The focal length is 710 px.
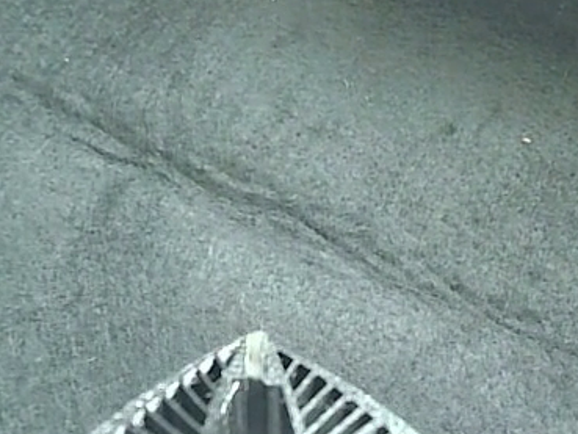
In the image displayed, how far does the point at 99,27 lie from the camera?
215mm

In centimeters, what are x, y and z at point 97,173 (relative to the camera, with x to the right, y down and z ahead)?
(-5.1, -1.2, 19.3)

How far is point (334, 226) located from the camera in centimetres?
20.1

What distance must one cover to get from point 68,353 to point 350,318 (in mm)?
71

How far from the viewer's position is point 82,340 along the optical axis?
0.564 feet

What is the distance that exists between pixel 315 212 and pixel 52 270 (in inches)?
2.81

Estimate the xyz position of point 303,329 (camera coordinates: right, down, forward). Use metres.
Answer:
(0.004, 0.029, 0.184)

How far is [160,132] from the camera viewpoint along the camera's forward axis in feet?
0.66

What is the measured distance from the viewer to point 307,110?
21.8cm

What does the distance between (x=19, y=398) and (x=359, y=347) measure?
0.08 metres

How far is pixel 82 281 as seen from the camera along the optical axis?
0.18 meters

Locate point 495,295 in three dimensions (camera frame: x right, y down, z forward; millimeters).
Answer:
(60, 23, 204)

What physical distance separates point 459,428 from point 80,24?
156 millimetres

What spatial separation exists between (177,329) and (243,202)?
42 millimetres

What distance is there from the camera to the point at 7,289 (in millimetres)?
175

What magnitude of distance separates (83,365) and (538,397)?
12.1 cm

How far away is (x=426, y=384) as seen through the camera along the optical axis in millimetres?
185

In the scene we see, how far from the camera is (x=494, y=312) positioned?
0.20m
